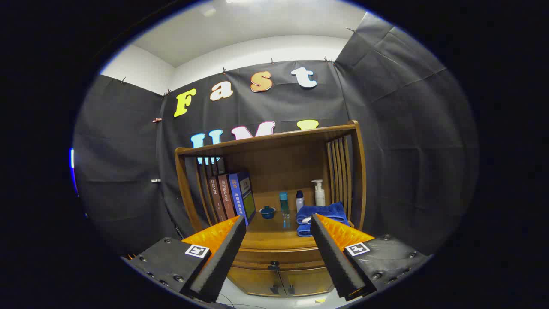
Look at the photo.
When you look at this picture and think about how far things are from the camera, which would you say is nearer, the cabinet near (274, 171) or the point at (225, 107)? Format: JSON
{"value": "cabinet near (274, 171)"}
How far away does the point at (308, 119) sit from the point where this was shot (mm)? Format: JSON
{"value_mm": 1052}
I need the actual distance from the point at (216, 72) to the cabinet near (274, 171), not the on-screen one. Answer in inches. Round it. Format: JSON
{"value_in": 56}
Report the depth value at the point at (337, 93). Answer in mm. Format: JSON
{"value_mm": 1036}
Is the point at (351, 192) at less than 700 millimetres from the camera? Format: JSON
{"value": true}
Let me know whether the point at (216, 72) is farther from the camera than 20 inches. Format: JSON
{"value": true}
